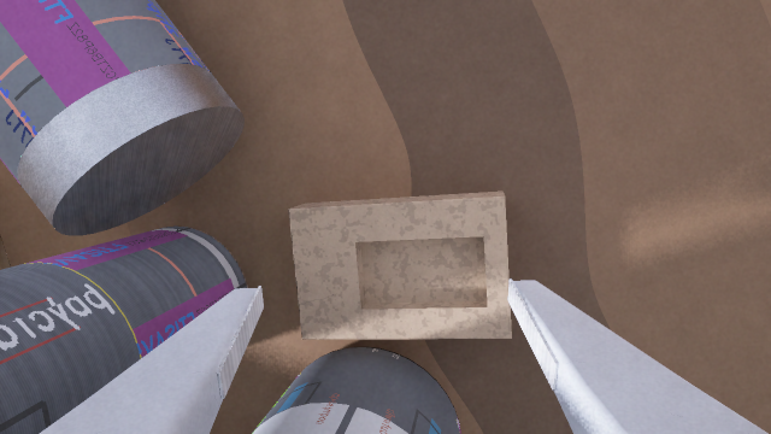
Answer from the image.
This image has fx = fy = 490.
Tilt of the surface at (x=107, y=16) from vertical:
34°
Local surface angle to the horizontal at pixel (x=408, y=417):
90°
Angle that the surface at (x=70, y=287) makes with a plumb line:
0°
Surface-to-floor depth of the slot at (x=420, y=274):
0.6 centimeters
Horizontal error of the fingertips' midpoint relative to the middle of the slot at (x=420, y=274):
0.7 centimeters
